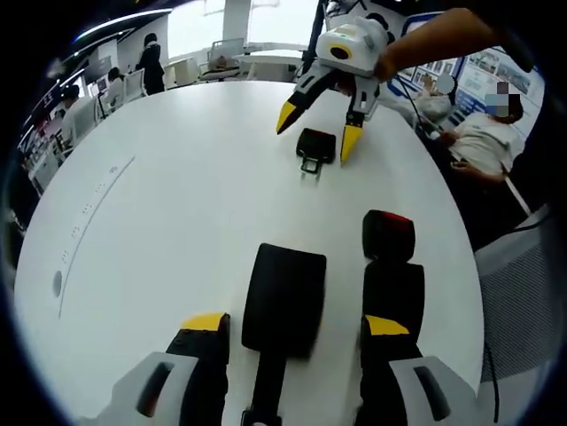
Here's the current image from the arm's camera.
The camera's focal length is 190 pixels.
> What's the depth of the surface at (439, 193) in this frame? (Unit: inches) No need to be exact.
Somewhere near 10 in.
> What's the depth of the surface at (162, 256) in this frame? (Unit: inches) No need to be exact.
Somewhere near 6 in.
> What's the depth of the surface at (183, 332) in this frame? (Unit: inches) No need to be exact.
Somewhere near 3 in.
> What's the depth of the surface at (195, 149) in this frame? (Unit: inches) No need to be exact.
Somewhere near 9 in.
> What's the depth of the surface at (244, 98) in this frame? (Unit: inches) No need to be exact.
Somewhere near 14 in.
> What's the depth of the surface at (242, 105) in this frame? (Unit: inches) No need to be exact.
Somewhere near 13 in.
